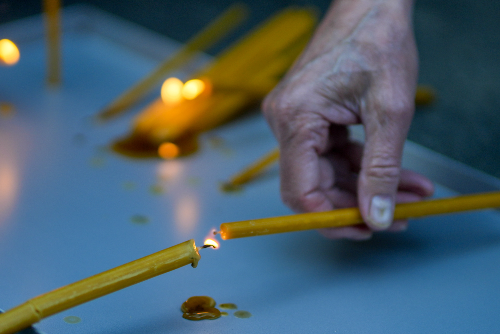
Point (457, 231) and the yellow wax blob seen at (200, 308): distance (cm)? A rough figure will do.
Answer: 18
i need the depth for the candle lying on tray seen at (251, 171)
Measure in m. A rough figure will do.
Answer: 0.55
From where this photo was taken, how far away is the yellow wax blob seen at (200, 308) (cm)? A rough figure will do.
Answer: 43
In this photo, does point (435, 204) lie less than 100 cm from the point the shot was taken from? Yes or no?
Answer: Yes
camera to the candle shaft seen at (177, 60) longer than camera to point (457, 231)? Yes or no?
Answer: Yes
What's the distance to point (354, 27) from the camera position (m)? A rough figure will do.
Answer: 0.48
